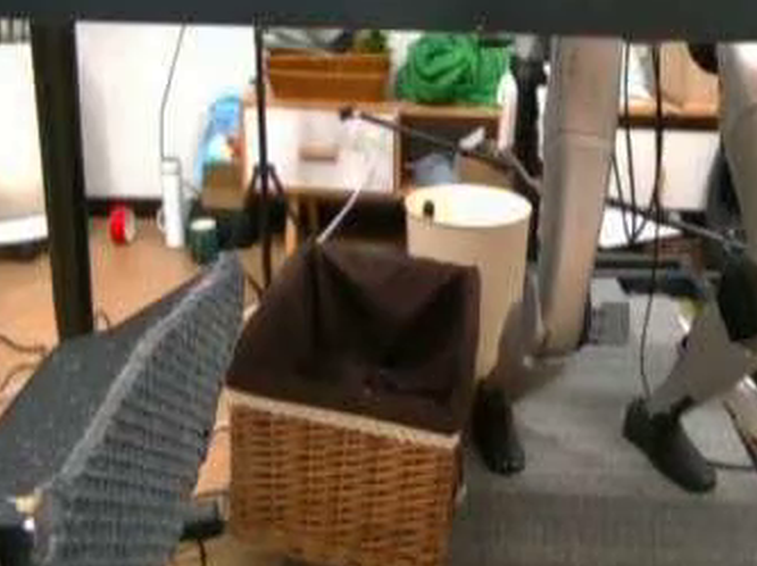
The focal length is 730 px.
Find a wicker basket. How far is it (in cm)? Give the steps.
Position in the image: (344, 492)
Opposite edges: (233, 469), (451, 515)
Size in pixels = sqrt((451 - 233)**2 + (515 - 469)**2) = 223 px
Real size ~ 29.4 cm
Depth = focal length * real size / size in pixels = 730 * 29.4 / 223 = 96.2 cm
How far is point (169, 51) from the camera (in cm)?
247.8
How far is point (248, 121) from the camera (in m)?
2.25
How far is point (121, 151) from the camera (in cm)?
253.4
